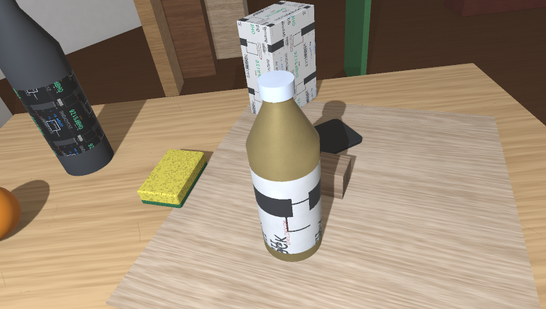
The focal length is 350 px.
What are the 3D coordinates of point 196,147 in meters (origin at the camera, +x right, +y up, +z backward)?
(-0.125, 0.011, -0.565)

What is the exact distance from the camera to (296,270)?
1.216ft

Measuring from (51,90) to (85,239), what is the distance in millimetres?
199

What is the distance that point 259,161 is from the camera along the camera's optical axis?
29.8 cm

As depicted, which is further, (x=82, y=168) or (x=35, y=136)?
(x=35, y=136)

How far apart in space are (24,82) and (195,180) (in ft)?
0.808

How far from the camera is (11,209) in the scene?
436 mm

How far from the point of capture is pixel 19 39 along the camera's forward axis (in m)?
0.419

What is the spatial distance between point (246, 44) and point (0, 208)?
392 mm

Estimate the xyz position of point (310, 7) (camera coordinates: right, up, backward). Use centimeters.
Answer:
(5.8, 22.8, -54.0)

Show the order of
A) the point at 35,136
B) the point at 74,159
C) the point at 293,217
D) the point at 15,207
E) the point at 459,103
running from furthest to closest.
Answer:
the point at 35,136
the point at 459,103
the point at 74,159
the point at 15,207
the point at 293,217

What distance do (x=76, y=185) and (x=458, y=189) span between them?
21.09 inches

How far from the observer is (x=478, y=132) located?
20.32 inches

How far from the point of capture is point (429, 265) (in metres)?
0.359

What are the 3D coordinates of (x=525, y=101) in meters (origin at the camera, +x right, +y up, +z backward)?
(1.413, 0.298, -1.948)

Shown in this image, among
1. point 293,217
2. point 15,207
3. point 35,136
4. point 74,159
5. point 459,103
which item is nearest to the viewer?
point 293,217

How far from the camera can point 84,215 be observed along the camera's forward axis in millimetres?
472

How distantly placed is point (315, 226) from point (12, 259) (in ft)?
1.222

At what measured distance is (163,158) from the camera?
0.507m

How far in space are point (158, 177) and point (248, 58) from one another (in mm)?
232

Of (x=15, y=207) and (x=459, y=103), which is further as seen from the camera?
(x=459, y=103)

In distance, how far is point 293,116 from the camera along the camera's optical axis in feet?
0.939

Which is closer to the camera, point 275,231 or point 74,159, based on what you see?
point 275,231
